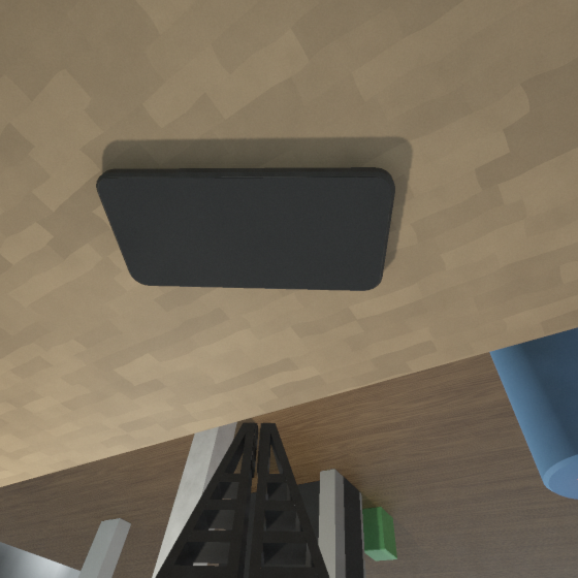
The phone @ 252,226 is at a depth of 20 cm.
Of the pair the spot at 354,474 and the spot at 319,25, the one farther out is the spot at 354,474.
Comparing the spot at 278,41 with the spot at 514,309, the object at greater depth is the spot at 514,309.
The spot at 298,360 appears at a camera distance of 27 cm.
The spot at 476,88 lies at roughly 15 cm from the camera.
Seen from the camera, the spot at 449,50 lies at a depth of 15 cm.
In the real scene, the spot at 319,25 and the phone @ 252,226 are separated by 9 cm, point to point.
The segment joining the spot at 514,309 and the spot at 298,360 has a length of 14 cm.
